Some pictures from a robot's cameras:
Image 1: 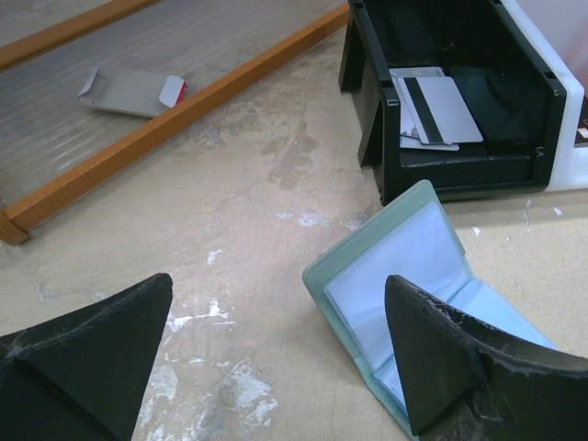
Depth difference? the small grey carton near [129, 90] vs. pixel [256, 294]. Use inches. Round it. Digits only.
3

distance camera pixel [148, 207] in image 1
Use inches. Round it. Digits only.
10

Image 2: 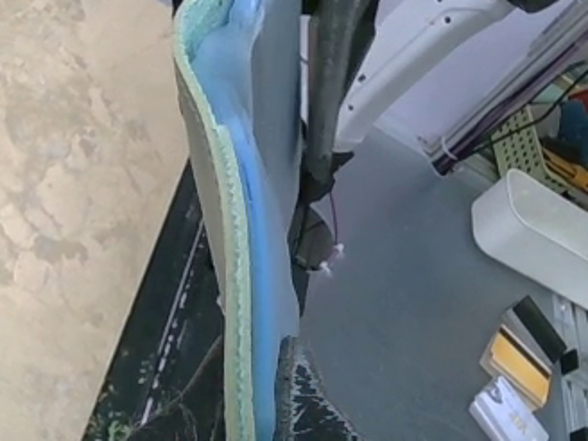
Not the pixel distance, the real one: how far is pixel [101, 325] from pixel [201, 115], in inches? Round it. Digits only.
20

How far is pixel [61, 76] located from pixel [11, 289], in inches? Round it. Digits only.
10

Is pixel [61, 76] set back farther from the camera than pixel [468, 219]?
no

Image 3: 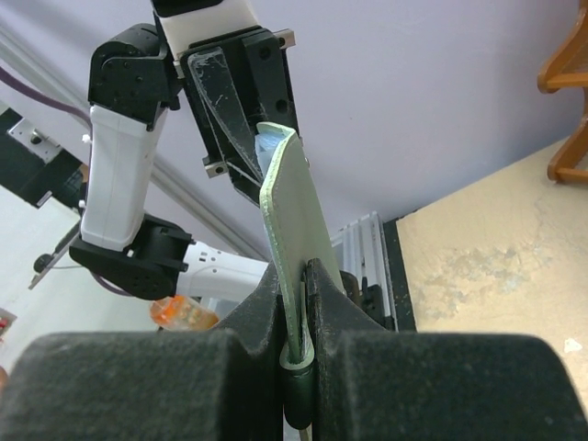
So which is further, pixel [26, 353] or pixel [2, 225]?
pixel [2, 225]

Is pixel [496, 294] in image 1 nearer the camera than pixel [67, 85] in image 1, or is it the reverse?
pixel [496, 294] in image 1

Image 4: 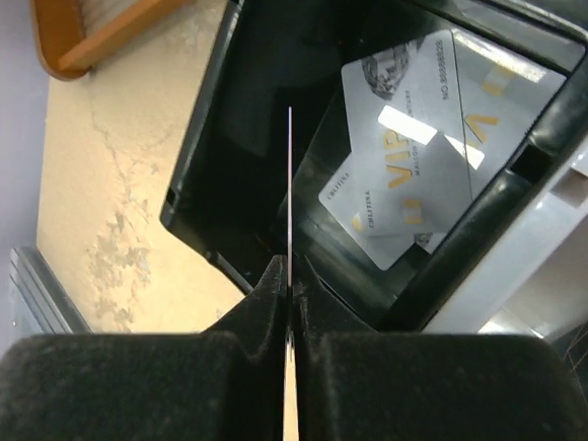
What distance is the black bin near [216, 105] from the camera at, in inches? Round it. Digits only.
6

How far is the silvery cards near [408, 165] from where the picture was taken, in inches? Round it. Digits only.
7

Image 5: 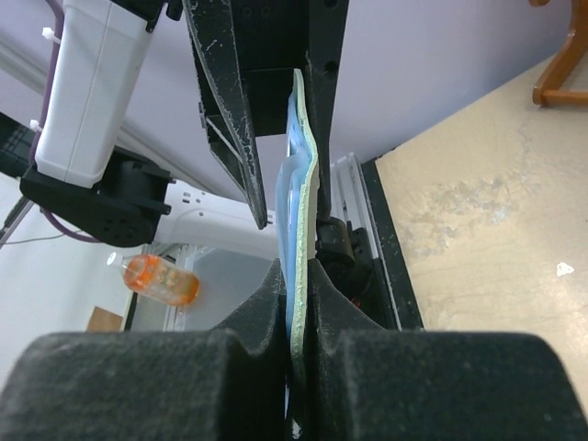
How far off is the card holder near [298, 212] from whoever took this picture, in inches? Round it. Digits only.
5

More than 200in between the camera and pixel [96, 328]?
no

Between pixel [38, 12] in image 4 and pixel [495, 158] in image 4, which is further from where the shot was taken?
pixel [38, 12] in image 4

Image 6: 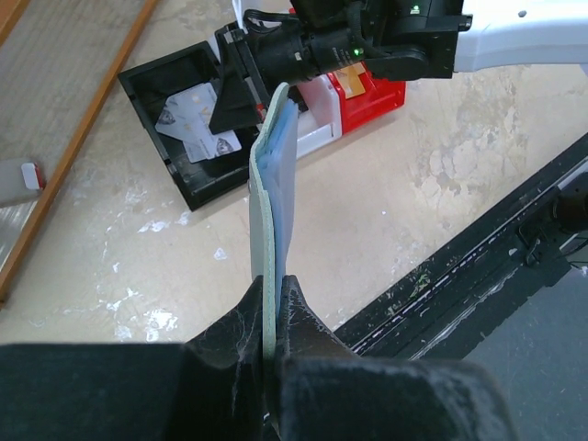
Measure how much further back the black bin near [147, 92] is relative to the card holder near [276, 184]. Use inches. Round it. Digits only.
13

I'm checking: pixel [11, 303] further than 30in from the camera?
no

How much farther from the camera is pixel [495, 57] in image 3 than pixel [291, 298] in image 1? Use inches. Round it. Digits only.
13

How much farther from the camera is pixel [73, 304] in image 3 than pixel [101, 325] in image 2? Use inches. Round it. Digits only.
73

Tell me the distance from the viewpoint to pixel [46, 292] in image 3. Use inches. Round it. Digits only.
93

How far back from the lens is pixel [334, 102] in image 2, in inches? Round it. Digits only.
8

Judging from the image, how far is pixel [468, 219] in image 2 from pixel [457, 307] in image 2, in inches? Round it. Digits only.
7

